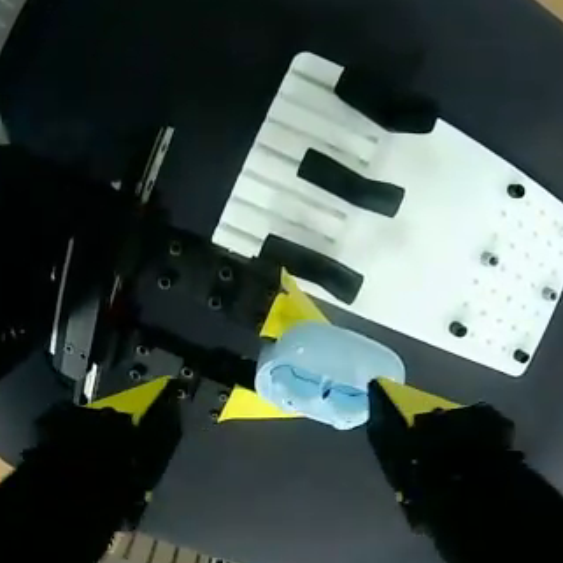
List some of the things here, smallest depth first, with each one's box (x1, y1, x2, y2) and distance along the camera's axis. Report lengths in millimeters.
black curved block: [335, 67, 438, 135]; 223 mm
black curved block: [298, 149, 405, 217]; 226 mm
black curved block: [260, 235, 363, 303]; 235 mm

